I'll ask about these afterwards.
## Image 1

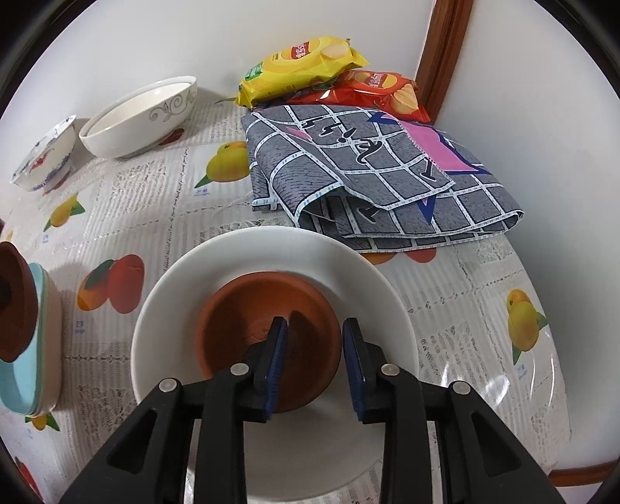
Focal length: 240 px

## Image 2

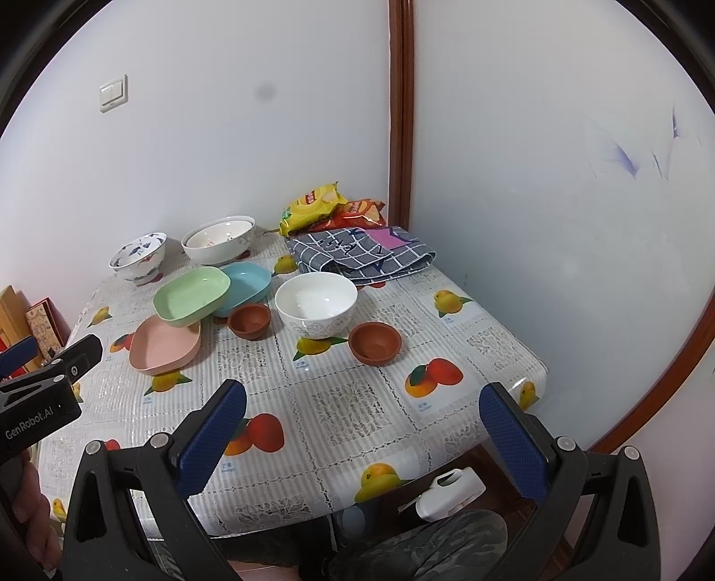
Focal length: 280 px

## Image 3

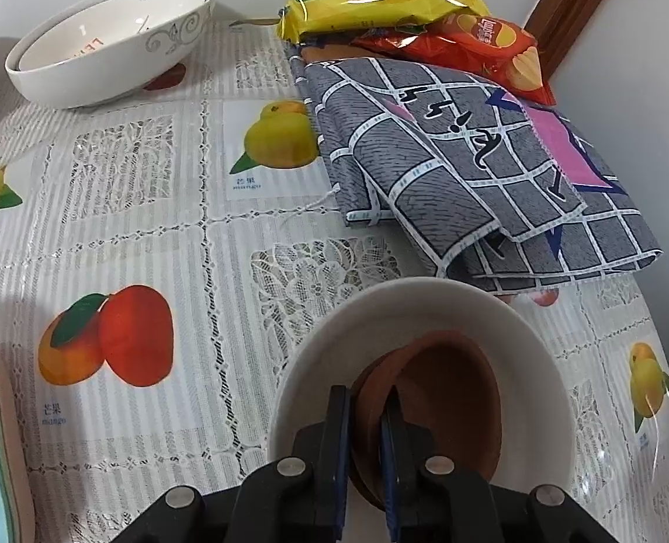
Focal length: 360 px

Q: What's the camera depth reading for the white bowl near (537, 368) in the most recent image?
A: 0.131 m
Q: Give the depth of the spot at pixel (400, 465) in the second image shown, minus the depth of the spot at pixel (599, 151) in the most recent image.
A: -0.117 m
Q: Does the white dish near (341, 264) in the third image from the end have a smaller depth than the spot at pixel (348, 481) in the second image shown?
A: Yep
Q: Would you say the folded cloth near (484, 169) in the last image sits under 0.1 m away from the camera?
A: Nope
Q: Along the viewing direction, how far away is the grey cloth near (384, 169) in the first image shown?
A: 0.202 m
